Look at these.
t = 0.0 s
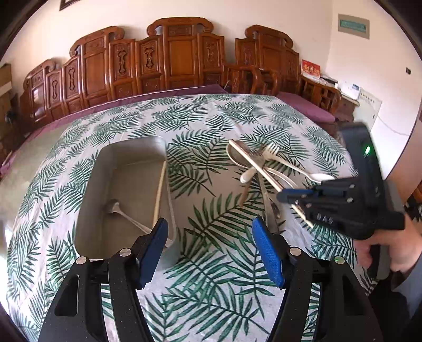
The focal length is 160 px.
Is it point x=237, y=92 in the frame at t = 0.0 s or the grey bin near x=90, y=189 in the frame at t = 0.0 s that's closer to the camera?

the grey bin near x=90, y=189 in the frame at t = 0.0 s

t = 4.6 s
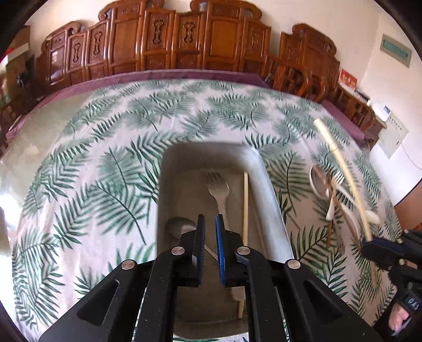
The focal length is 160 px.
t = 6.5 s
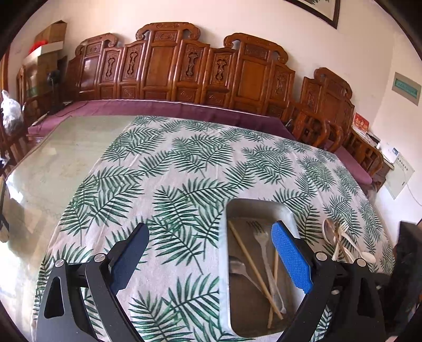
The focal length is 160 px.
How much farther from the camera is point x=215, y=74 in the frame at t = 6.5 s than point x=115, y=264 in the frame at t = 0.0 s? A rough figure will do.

95 cm

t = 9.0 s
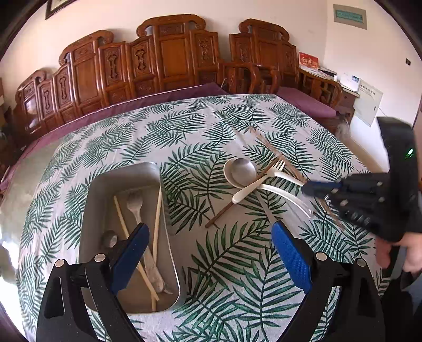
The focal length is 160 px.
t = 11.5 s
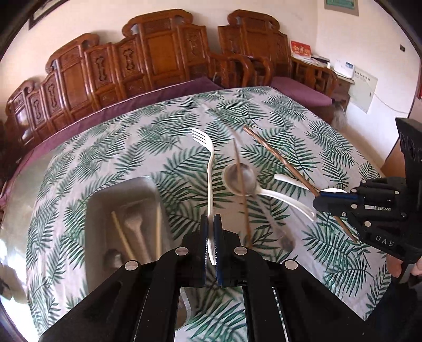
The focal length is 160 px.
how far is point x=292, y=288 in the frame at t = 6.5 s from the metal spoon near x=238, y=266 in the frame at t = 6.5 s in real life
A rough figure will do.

roughly 11 cm

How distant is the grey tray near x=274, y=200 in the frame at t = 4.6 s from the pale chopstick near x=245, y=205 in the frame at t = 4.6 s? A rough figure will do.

roughly 5 cm

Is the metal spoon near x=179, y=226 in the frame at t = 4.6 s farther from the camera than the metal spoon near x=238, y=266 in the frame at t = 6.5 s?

no

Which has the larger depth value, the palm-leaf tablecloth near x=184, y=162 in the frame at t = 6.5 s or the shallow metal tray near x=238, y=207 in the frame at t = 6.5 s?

the palm-leaf tablecloth

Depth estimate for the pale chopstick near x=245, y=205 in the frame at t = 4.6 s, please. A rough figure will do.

roughly 21 cm

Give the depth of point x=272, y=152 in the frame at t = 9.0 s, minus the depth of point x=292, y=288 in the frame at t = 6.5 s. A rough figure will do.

14 cm

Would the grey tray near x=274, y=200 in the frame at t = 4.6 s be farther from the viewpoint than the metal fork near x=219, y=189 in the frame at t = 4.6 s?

no

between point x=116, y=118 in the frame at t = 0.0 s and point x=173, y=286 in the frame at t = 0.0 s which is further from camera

point x=116, y=118 in the frame at t = 0.0 s

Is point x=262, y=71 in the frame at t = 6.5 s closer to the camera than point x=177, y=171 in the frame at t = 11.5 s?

no

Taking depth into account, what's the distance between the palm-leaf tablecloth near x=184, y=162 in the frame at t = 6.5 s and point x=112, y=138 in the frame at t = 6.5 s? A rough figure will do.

roughly 25 cm

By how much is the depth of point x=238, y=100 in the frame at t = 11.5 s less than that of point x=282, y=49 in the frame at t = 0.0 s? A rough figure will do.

53 cm

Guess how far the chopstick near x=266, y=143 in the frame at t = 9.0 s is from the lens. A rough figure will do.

roughly 36 cm

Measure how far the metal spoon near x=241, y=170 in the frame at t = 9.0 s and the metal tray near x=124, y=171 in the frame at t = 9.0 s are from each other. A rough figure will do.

roughly 19 cm

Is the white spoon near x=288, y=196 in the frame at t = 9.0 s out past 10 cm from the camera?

yes

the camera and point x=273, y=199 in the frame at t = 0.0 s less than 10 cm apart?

no

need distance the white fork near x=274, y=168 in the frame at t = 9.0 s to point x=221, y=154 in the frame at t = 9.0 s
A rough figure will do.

roughly 11 cm

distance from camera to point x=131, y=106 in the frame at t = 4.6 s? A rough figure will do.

roughly 34 cm

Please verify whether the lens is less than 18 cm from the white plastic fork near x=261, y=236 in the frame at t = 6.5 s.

no

